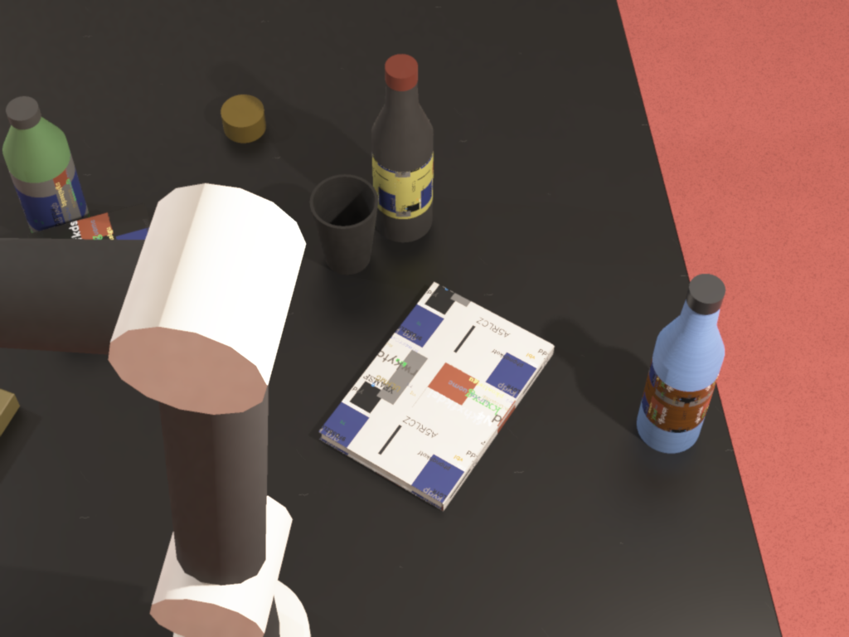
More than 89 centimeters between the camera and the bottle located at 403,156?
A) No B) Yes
B
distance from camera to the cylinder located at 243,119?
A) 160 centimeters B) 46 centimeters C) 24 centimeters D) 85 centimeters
A
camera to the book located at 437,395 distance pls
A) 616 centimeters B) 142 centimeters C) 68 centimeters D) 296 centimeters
B
